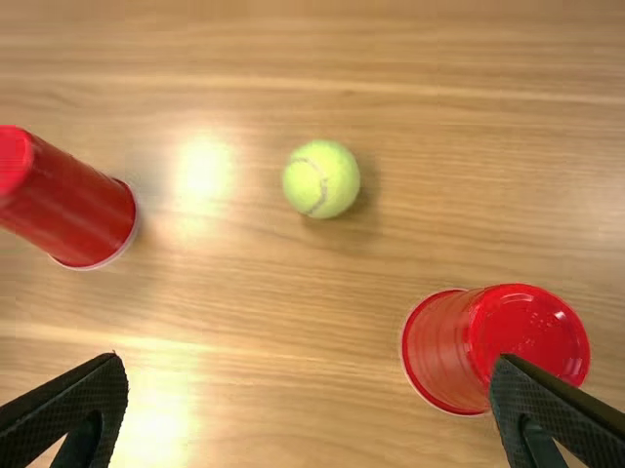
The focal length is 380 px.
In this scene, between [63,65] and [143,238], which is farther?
[63,65]

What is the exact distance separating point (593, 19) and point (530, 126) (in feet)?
0.49

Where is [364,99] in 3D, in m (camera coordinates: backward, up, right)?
(-0.383, 0.138, 0.059)

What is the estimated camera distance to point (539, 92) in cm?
37.0

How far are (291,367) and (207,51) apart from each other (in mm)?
347

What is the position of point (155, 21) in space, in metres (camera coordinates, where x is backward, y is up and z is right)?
(-0.440, 0.252, -0.176)

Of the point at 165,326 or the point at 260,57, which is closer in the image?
the point at 165,326

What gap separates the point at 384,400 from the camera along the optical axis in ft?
0.97

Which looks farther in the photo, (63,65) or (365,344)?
(63,65)

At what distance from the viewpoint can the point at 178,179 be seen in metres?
0.37

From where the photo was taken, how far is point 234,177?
0.37 meters

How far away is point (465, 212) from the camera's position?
0.34 meters

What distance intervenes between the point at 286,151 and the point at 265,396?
223mm

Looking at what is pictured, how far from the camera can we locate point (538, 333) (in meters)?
0.20

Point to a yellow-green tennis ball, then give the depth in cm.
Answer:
[320,179], 29.1 cm

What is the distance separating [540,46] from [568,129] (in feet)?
0.33

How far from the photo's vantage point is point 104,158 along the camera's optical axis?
0.39 meters

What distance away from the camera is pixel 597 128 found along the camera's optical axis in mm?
353
